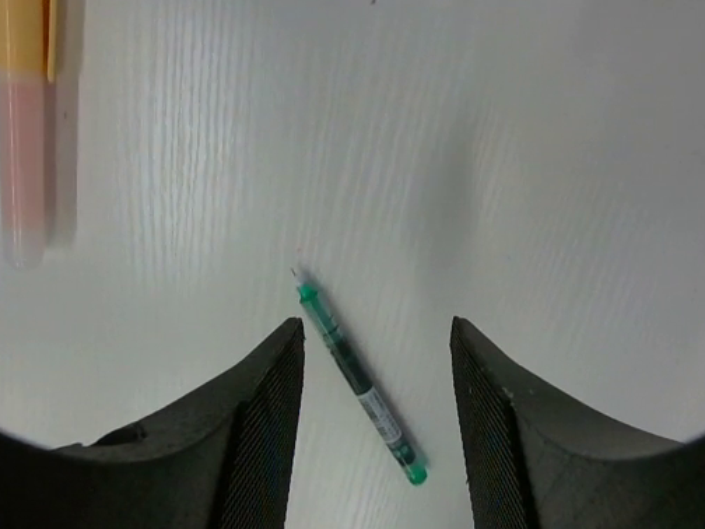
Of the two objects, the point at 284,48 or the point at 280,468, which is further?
the point at 284,48

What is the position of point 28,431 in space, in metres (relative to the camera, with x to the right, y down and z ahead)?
(-0.161, 0.083, 0.279)

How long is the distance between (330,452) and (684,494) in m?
0.246

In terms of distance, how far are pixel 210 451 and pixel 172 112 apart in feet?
0.568

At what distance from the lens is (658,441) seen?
7.1 cm

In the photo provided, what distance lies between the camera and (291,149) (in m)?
0.214

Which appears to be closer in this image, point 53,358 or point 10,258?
point 10,258

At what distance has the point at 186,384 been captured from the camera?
0.261m

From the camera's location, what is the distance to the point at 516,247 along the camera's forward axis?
0.223 m

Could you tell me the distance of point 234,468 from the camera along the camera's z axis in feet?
0.260

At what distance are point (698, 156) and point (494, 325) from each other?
0.346ft

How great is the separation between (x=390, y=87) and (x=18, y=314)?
19.4cm

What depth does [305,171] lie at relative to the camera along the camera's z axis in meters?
0.218

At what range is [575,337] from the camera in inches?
9.34

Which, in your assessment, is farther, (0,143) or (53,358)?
(53,358)

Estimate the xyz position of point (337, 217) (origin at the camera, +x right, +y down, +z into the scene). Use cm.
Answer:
(-0.6, -1.9, 22.4)

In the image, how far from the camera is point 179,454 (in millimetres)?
63
